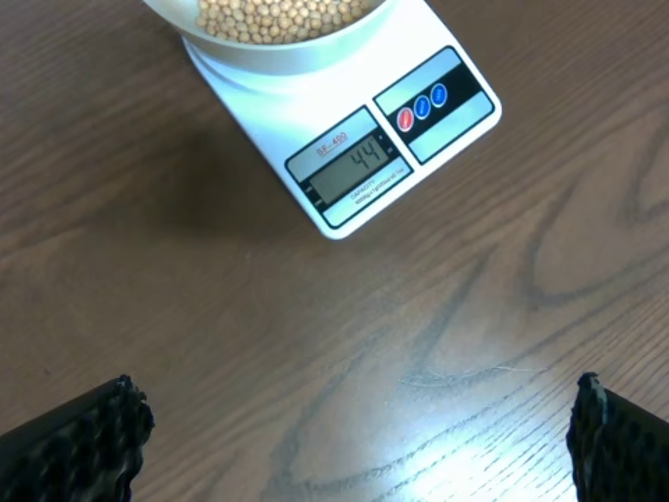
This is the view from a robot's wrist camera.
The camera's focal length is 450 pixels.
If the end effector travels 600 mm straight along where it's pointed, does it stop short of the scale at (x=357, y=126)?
Nope

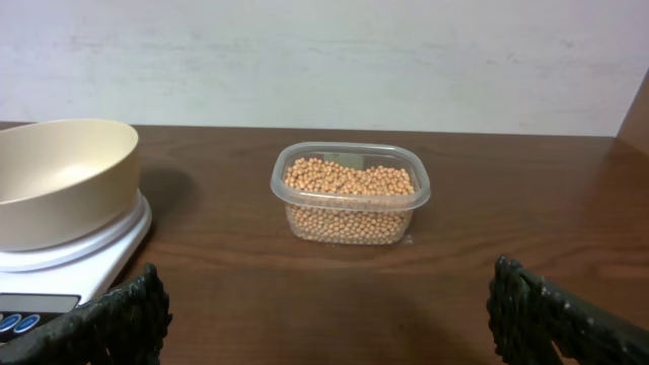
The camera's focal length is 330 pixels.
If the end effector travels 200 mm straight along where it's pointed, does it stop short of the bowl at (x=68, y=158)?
Yep

